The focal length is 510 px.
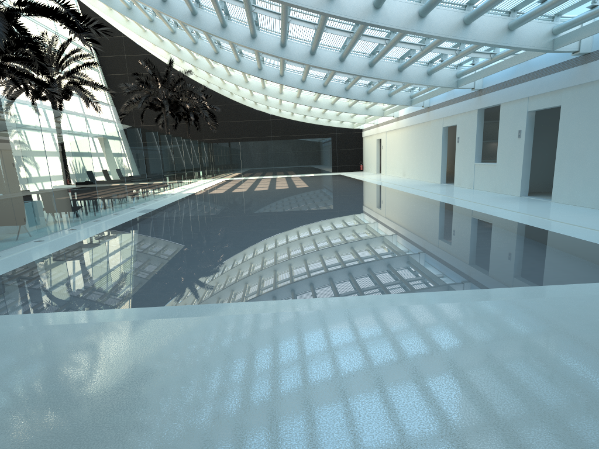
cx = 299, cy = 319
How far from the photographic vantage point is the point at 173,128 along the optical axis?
3879 cm

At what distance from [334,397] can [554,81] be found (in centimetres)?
1272

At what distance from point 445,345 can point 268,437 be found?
5.62 ft

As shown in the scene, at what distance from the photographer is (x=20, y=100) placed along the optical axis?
24.1 metres

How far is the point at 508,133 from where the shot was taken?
49.2 feet

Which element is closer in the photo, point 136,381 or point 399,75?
point 136,381

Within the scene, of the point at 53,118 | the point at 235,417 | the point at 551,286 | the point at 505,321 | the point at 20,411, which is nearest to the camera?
the point at 235,417

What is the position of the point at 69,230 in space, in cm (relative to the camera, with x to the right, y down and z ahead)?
(-527, -205, 1171)

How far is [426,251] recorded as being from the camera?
750cm

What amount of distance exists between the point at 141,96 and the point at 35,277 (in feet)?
82.0

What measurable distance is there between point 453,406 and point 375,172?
116 ft

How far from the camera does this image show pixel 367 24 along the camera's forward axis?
10726mm

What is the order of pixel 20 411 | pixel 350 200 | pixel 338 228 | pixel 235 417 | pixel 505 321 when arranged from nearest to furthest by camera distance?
pixel 235 417
pixel 20 411
pixel 505 321
pixel 338 228
pixel 350 200

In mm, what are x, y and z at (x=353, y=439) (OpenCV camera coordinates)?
(270, 608, 2569)

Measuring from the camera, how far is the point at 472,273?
6.08 m

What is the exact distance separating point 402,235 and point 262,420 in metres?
6.91

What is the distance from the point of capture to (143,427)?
9.16ft

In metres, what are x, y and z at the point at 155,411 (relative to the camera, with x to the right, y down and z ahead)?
(-0.84, 0.53, 2.96)

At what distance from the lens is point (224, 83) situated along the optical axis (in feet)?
108

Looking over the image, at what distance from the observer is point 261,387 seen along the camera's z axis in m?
3.20

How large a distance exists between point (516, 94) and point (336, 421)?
48.3ft

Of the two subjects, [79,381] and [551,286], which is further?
[551,286]

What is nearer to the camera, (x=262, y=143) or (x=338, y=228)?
(x=338, y=228)
